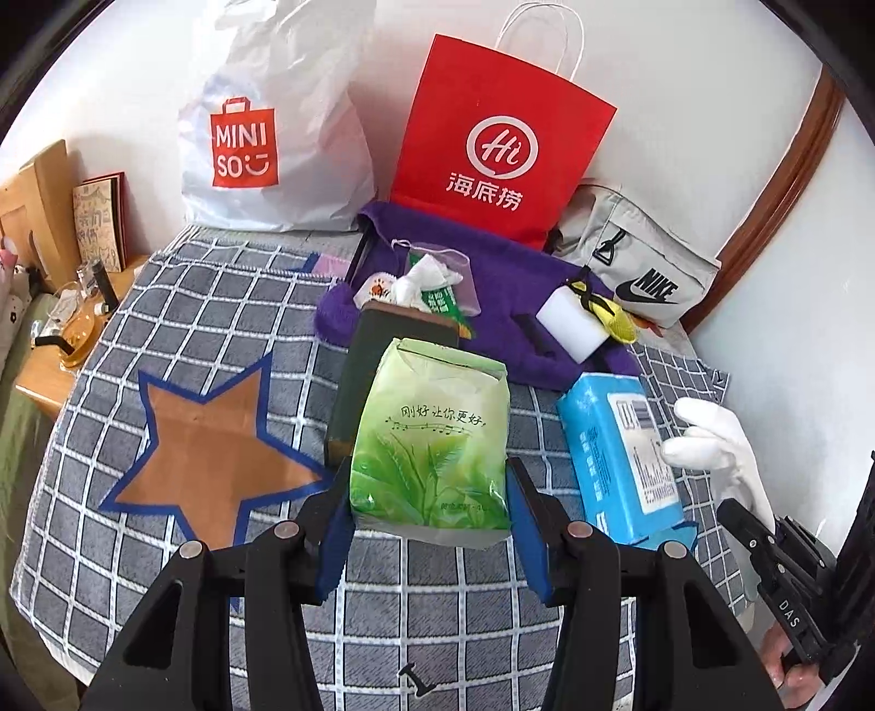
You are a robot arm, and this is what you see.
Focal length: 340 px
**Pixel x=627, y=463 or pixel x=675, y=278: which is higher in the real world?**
Of pixel x=627, y=463 and pixel x=675, y=278, pixel x=675, y=278 is higher.

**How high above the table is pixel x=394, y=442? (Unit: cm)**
Pixel x=394, y=442 is 13.9 cm above the table.

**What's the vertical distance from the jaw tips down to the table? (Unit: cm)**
The fingertips are 11.5 cm off the table.

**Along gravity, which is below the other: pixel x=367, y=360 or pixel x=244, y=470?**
The one that's lower is pixel x=244, y=470.

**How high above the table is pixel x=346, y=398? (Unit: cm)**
Measured up from the table, pixel x=346, y=398 is at 5.7 cm.

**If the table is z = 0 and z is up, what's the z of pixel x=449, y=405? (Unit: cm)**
Relative to the table, the height of pixel x=449, y=405 is 13.8 cm.

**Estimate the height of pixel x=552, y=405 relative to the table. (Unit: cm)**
Measured up from the table, pixel x=552, y=405 is at 0.0 cm.

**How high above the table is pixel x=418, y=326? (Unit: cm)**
Relative to the table, the height of pixel x=418, y=326 is 5.9 cm.

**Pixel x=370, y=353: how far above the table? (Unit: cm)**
Relative to the table, the height of pixel x=370, y=353 is 5.8 cm.

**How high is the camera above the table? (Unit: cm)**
The lens's height over the table is 23.8 cm.

